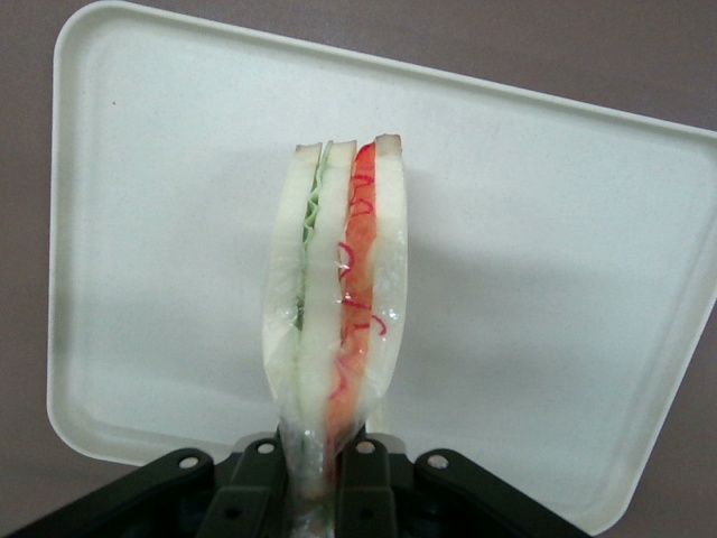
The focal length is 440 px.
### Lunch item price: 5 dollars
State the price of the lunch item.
The lunch item costs 5 dollars.

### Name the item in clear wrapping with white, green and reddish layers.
A wrapped sandwich

### which of the sandwich at (337, 291) and the tray at (538, 270) does the camera see from farther away
Tell me briefly.
I'd go with the tray.

### The spot at pixel (627, 138) — depth? Tell me briefly.
Roughly 0.237 m.

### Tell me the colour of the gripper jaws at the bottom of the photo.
The gripper jaws are black.

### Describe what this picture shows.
A black gripper holds a clear-wrapped sandwich with green and reddish fillings over a white tray on a brownish surface.

